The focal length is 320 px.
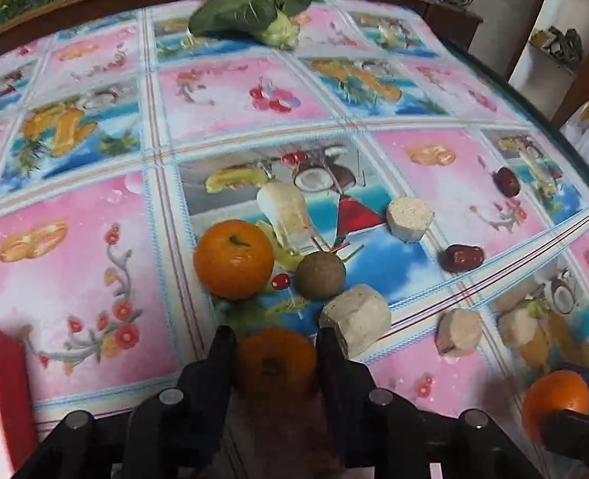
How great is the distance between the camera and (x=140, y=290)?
14.1 centimetres

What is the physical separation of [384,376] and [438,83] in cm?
35.2

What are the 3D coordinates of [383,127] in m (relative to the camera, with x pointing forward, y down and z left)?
(0.245, -0.091, -0.073)

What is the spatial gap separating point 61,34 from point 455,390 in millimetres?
582

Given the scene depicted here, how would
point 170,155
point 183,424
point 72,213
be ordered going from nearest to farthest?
point 183,424 < point 72,213 < point 170,155

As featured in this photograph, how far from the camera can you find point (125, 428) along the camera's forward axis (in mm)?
62

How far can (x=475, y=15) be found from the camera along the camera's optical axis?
3.684 feet

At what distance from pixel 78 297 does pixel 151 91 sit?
0.192 metres

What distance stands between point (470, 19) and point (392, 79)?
143.2cm

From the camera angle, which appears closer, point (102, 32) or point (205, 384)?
point (205, 384)

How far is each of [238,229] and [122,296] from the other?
0.219 ft

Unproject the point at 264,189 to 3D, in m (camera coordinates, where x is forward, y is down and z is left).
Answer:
(0.187, -0.029, 0.017)

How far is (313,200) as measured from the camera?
188 millimetres

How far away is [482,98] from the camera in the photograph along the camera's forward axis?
0.345m

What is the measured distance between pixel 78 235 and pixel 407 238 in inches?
7.33

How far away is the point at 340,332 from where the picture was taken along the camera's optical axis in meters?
0.121

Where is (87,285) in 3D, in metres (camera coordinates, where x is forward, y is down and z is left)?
(0.136, 0.022, 0.104)

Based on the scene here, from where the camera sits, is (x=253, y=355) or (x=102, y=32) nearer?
(x=253, y=355)

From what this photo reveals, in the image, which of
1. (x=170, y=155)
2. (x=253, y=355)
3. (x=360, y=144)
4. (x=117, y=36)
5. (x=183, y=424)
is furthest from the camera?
(x=117, y=36)

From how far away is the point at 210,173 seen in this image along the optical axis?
18.9 cm

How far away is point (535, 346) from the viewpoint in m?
0.151

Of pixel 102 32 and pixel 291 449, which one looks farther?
pixel 102 32

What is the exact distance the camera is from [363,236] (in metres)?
0.177
